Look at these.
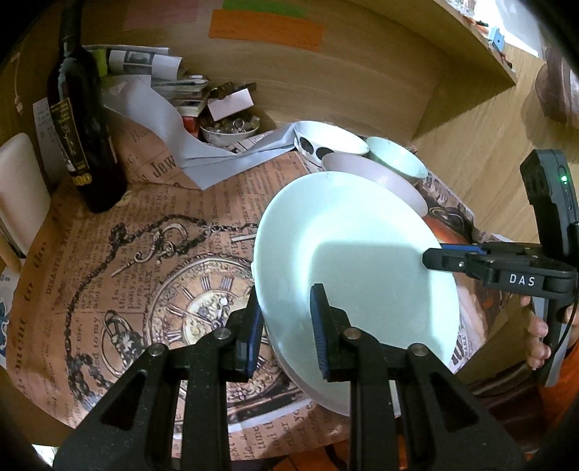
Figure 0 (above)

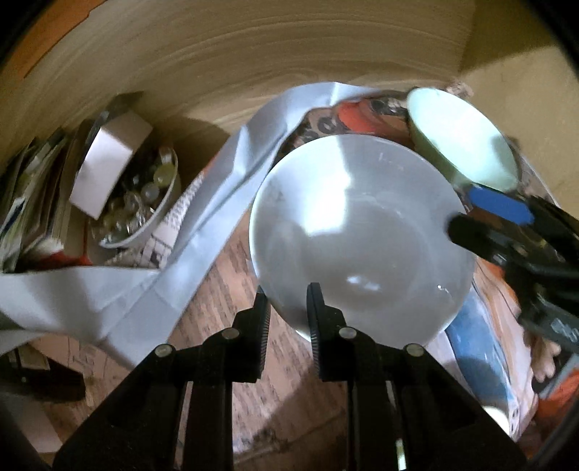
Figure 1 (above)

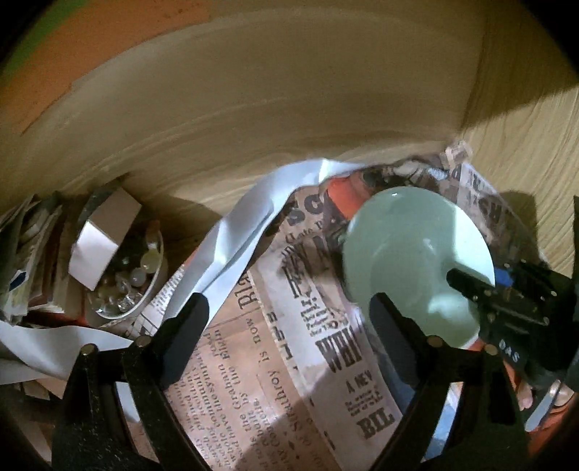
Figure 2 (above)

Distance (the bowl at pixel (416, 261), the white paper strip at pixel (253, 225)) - 6.1 inches.
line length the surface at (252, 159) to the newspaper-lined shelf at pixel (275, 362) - 6.8 inches.
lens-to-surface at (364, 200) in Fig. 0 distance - 7.2 inches.
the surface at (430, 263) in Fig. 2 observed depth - 7.0 inches.
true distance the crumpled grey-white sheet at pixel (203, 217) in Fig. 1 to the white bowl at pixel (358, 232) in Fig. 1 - 4.6 inches.
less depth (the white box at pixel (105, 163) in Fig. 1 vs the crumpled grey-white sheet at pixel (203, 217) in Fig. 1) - The white box.
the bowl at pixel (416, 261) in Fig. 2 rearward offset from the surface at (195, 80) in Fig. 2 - 2.4 inches.
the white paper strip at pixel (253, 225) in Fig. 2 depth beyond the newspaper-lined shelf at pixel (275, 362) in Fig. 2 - 2.0 inches.
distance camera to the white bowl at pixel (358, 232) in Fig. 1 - 6.1 inches.
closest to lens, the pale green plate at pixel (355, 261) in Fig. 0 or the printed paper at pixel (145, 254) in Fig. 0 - The pale green plate.
